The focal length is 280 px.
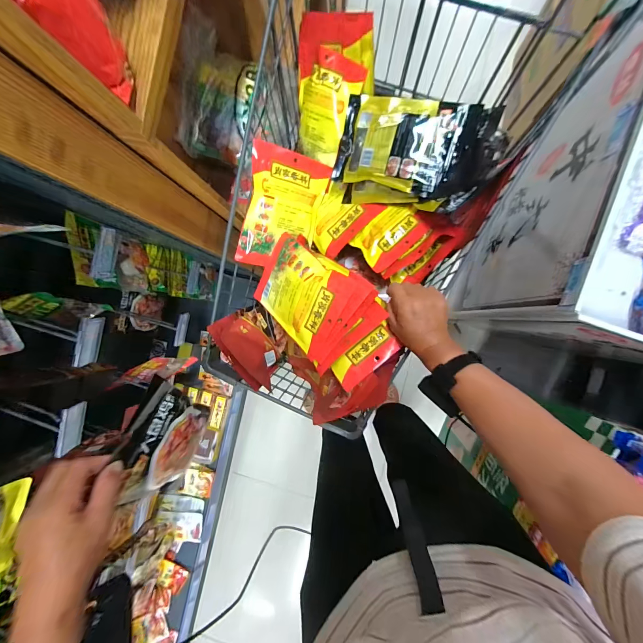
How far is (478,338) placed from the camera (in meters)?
1.13

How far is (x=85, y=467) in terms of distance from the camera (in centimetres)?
31.0

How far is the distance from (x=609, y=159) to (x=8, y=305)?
1.13m

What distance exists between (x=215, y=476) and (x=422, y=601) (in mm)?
1009

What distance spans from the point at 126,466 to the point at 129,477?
0.03 m

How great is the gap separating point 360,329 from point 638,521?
1.171 ft

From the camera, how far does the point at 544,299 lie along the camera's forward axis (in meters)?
0.53

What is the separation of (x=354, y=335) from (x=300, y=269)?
15.6 centimetres

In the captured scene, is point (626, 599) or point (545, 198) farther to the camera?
point (545, 198)

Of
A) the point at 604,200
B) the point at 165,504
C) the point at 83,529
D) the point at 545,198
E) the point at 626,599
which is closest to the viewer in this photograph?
the point at 626,599

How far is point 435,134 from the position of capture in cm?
49.1

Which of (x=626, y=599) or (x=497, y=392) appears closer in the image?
(x=626, y=599)

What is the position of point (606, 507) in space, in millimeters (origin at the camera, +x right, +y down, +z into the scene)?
(234, 153, 231)

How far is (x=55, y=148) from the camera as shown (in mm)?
298

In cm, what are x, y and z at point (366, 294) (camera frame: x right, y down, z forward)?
(7.8, -4.7, 48.3)

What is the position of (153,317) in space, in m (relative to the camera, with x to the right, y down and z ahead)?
(-0.550, -0.012, 0.922)

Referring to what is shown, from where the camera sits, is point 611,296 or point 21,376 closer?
point 611,296

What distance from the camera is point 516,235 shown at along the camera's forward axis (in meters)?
0.75

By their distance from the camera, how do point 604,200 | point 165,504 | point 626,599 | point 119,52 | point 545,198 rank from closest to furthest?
point 626,599 → point 119,52 → point 604,200 → point 545,198 → point 165,504

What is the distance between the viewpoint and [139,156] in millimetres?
400

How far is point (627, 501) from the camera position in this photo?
229mm

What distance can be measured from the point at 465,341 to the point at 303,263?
919 mm

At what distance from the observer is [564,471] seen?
0.861ft
